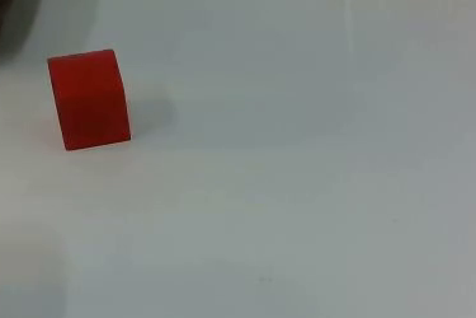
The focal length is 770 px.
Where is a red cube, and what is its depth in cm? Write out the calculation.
Pixel: (86, 80)
Edges: (81, 54), (98, 145)
Span in pixels = √((98 − 81)² + (145 − 54)²) = 93 px
True span ≈ 6.5 cm
Distance = focal length × true span / span in pixels = 770 × 6.5 / 93 = 53.8 cm
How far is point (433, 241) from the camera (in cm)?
49.7
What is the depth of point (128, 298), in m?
0.478
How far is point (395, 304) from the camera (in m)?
0.466
